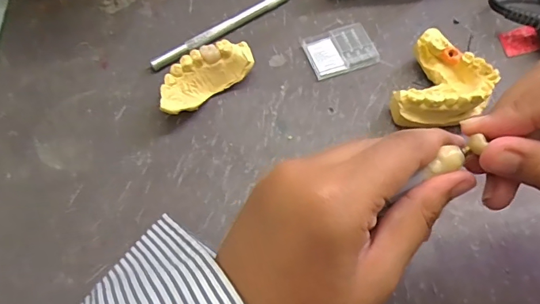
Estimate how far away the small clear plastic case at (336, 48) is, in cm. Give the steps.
Endpoints: (309, 61), (371, 40)
Physical size ≈ 4.6 cm
Size in the image = √((371 − 309)² + (61 − 40)²) = 65 px
Focal length ≈ 430 px
Distance = focal length × physical size / size in the image = 430 × 4.6 / 65 = 30.4 cm
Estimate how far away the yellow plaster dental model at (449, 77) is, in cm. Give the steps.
Endpoints: (442, 33), (395, 124)
Physical size ≈ 6.4 cm
Size in the image = √((442 − 395)² + (124 − 33)²) = 102 px
Distance = focal length × physical size / size in the image = 430 × 6.4 / 102 = 27.0 cm
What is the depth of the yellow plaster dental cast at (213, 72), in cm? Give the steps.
Endpoints: (159, 106), (250, 48)
Physical size ≈ 7.1 cm
Size in the image = √((250 − 159)² + (106 − 48)²) = 108 px
Distance = focal length × physical size / size in the image = 430 × 7.1 / 108 = 28.3 cm
